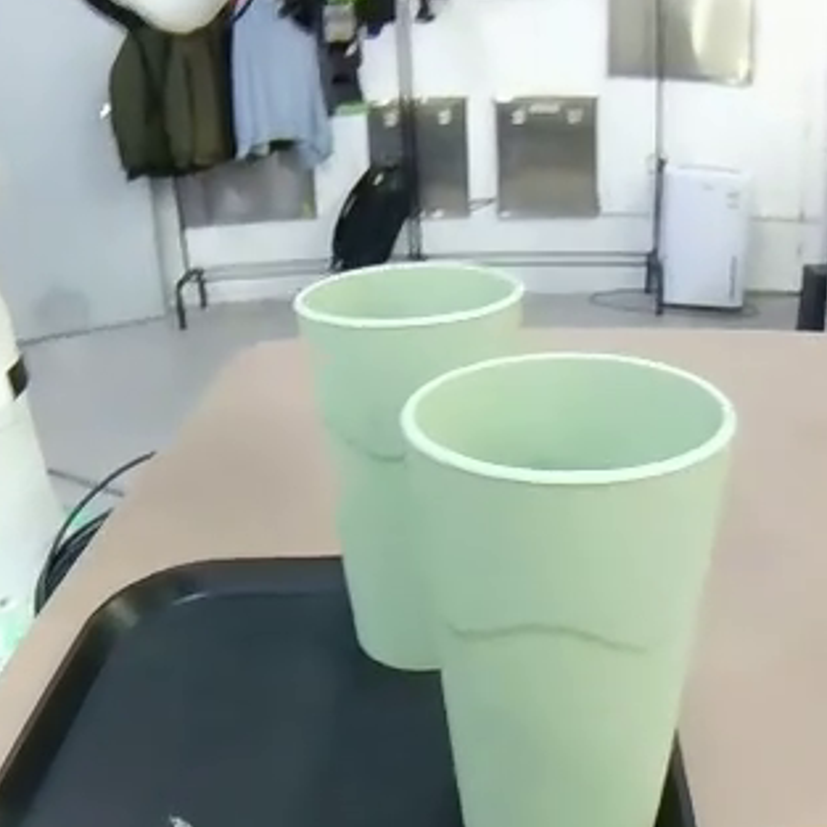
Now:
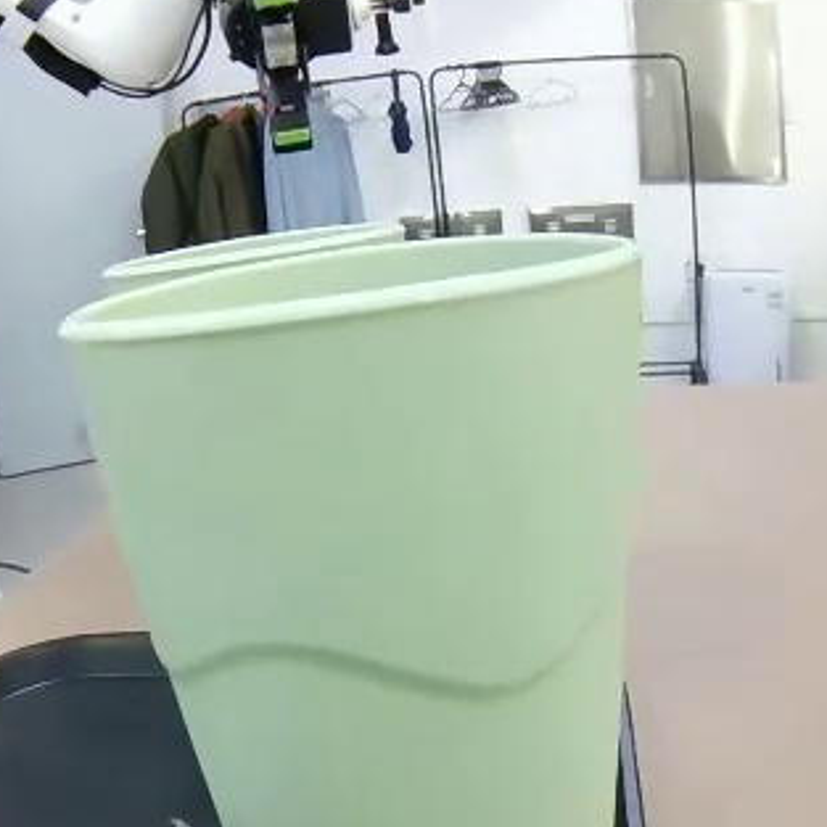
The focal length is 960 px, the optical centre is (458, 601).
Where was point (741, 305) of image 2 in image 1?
[700, 202]
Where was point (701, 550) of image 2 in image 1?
hidden
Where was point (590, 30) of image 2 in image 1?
out of view
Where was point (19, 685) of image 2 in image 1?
[163, 607]
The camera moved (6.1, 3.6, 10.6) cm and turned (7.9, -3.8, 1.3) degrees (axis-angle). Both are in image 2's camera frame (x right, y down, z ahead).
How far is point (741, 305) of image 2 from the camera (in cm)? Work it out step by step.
In image 1: (700, 202)
Lens distortion: too large to triangulate
Estimated depth ≈ 357.7 cm
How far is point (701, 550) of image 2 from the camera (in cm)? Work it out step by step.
In image 1: hidden, so can't triangulate
Estimated depth ≈ 43.2 cm
